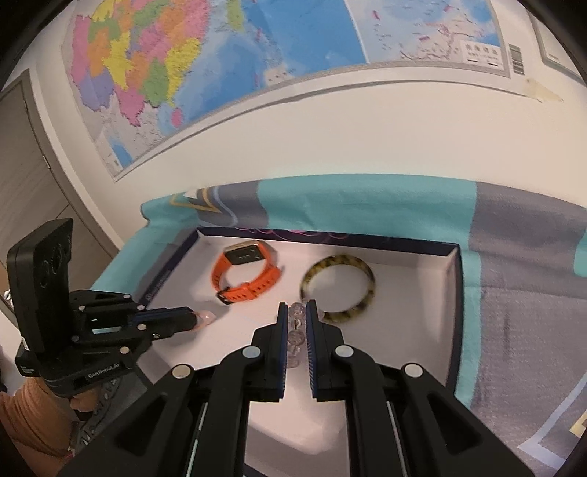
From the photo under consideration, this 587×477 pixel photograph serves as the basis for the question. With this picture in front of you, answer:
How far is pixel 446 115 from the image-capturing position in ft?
0.443

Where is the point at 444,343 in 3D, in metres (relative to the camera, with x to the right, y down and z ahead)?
(0.101, 0.061, 0.118)

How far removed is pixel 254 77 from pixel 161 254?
30.4 centimetres

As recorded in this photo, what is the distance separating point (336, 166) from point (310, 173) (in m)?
0.034

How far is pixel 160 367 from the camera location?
17.7cm

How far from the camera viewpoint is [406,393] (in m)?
0.056

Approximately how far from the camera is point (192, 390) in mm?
60

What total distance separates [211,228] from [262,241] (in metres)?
0.083

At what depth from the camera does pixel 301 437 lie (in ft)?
0.359

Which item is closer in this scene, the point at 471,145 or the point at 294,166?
the point at 471,145

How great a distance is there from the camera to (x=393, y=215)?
0.213 meters

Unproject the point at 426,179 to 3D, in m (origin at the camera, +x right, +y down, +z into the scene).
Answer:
(0.127, -0.072, 0.182)

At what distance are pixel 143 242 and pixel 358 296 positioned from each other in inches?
18.01

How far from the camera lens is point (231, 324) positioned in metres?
0.191

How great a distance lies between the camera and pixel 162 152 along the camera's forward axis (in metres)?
0.339

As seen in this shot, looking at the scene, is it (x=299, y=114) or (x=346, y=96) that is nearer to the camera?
(x=346, y=96)

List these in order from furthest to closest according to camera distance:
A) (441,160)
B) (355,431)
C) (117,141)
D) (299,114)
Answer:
(117,141) > (299,114) > (441,160) > (355,431)

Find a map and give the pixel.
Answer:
[257,55]
